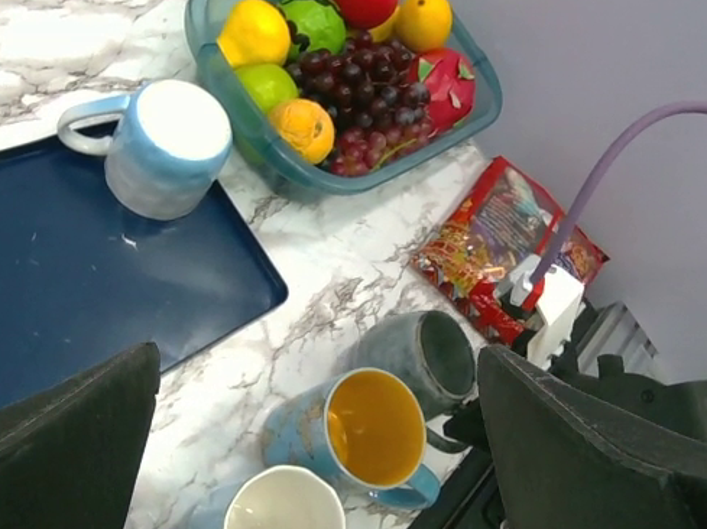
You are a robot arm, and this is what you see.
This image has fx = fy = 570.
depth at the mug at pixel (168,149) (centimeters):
41.9
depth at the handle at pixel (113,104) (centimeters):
42.4
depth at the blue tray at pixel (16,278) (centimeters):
41.8
